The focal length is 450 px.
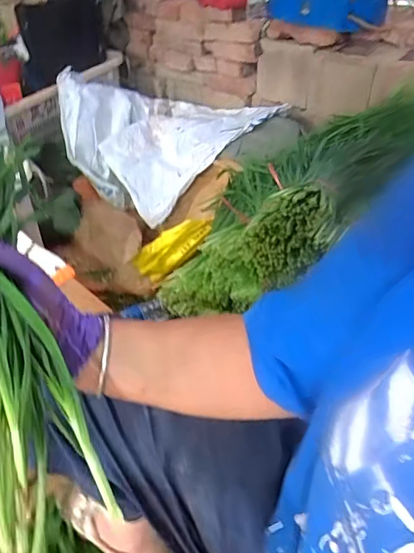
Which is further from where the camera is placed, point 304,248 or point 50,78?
point 50,78

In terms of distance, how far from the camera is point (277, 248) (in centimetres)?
70.6

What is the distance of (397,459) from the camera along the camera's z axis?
0.23 m

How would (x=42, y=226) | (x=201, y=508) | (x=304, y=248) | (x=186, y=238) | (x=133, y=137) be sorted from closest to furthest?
(x=201, y=508) → (x=304, y=248) → (x=186, y=238) → (x=42, y=226) → (x=133, y=137)

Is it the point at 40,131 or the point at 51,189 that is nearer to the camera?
the point at 51,189

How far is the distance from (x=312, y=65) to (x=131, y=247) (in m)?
0.81

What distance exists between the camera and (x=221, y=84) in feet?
5.37

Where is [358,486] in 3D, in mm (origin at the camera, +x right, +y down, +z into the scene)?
(78, 108, 247)

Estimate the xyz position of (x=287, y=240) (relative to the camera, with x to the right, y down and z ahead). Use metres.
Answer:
(0.120, -0.056, 0.682)

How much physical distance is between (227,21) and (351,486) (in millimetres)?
1653

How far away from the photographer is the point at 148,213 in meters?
1.33

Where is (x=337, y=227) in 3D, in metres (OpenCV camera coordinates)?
(0.195, -0.076, 0.686)

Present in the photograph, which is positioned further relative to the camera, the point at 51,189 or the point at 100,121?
the point at 100,121

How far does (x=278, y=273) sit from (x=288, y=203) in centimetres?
12.2

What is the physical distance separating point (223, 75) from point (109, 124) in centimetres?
46.6

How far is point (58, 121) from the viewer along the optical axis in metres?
1.60

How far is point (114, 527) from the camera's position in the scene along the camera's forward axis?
71.1 centimetres

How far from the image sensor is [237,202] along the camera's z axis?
0.94 m

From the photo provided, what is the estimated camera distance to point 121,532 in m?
0.71

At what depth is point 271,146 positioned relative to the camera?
1.39 metres

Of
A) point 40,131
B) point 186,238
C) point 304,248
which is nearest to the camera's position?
point 304,248

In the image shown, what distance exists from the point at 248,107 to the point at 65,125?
64.3cm

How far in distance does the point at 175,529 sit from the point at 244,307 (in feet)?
1.39
